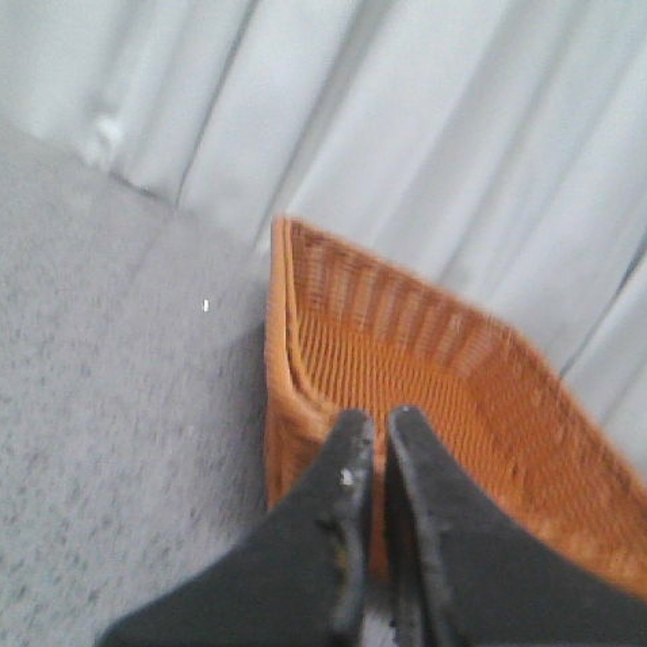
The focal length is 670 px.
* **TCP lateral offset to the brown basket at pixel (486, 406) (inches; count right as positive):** 3.5
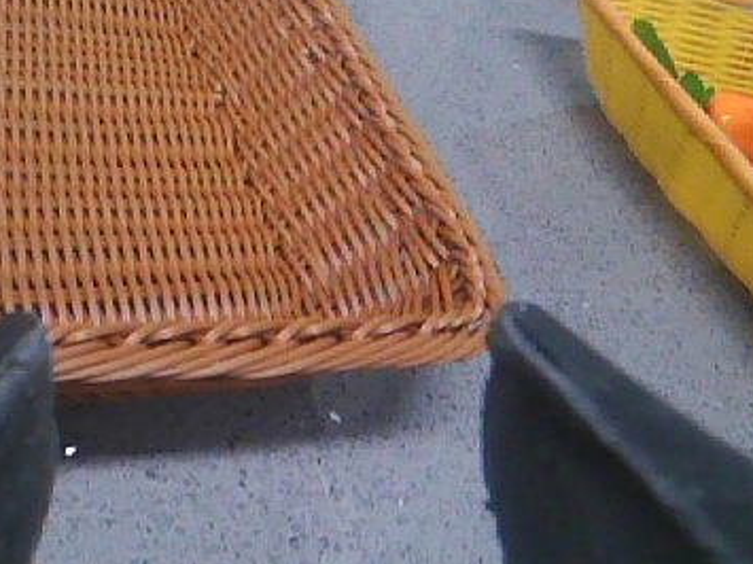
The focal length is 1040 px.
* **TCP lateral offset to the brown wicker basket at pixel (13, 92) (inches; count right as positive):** -3.6
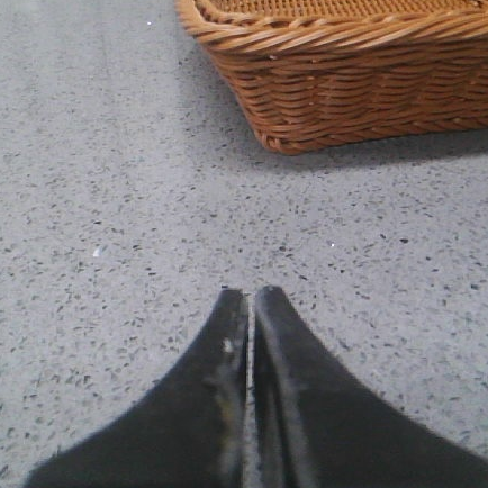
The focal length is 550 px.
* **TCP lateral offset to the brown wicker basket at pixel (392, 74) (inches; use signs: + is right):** 2.3
